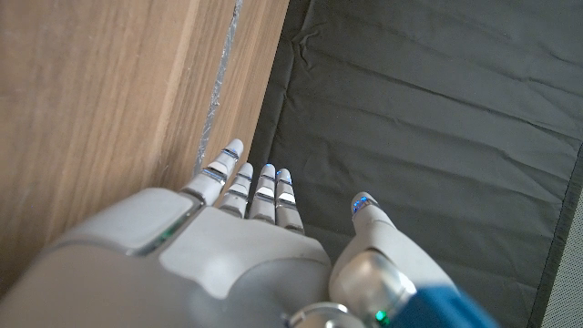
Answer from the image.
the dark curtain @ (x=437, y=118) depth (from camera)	506 millimeters
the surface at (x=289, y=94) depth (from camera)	501 millimeters
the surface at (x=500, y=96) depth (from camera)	507 millimeters
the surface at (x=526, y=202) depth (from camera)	510 millimeters
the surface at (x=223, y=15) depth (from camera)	214 millimeters
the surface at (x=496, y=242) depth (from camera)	510 millimeters
